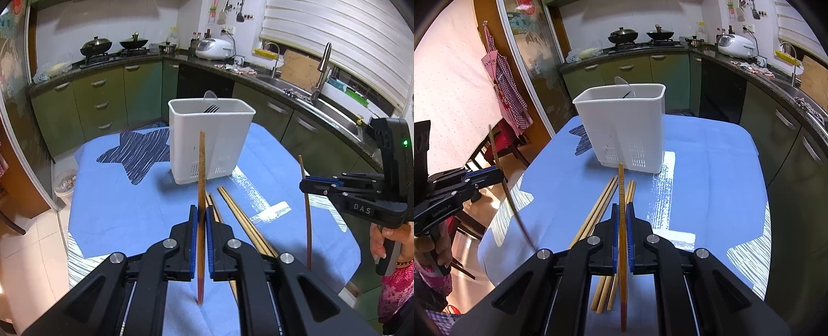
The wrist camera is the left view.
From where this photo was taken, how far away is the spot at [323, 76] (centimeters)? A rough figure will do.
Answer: The z-distance from the camera to the spot at [323, 76] is 82 centimeters.
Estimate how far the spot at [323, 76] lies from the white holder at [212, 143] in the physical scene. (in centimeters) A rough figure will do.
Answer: The spot at [323, 76] lies at a distance from the white holder at [212, 143] of about 111 centimeters.
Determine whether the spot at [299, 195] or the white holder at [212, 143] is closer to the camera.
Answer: Of the spot at [299, 195] and the white holder at [212, 143], the camera is closer to the white holder at [212, 143].
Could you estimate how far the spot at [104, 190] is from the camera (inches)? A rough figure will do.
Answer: The camera sees the spot at [104, 190] at a depth of 12 inches.
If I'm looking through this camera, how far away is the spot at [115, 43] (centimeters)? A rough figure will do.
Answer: The depth of the spot at [115, 43] is 130 centimeters.
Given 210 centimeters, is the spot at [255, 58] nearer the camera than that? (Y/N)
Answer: Y.
